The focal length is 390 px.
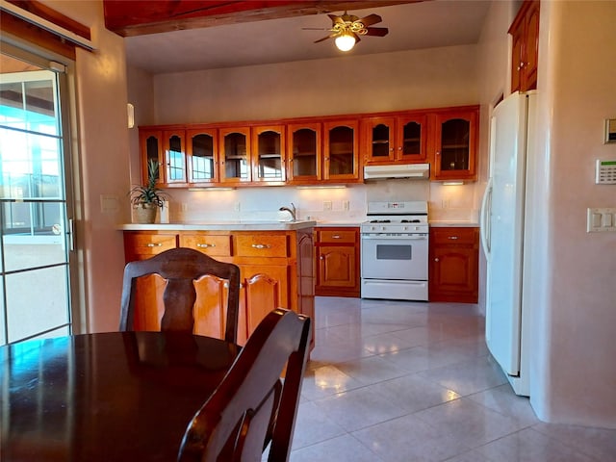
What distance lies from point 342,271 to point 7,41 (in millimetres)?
3591

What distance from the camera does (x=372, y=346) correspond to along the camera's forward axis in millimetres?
3020

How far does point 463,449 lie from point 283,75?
464cm

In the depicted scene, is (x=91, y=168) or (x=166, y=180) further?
(x=166, y=180)

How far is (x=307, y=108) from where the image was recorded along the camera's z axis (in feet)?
16.6

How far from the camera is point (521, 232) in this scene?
2186 millimetres

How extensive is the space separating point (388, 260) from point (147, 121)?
3766 millimetres

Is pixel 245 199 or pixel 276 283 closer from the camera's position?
pixel 276 283

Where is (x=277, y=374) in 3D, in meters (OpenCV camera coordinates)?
(-0.04, 0.21, 0.56)

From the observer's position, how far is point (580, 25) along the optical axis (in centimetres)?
183

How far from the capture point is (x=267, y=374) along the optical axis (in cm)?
51

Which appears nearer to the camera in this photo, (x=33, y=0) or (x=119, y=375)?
(x=119, y=375)

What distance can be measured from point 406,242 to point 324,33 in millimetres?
2429

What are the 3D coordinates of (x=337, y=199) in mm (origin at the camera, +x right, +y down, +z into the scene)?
(382, -407, 5062)

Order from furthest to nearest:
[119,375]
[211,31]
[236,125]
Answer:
1. [236,125]
2. [211,31]
3. [119,375]

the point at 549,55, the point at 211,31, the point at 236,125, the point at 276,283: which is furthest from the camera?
the point at 236,125

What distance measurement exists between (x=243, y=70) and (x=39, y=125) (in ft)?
11.3

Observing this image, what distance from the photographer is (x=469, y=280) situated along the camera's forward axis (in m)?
4.22

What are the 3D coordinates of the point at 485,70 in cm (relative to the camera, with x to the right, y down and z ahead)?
(182, -164, 399)

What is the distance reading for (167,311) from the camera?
56.4 inches

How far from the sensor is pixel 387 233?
172 inches

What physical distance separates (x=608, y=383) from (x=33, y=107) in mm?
3331

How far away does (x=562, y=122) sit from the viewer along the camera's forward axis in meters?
1.88
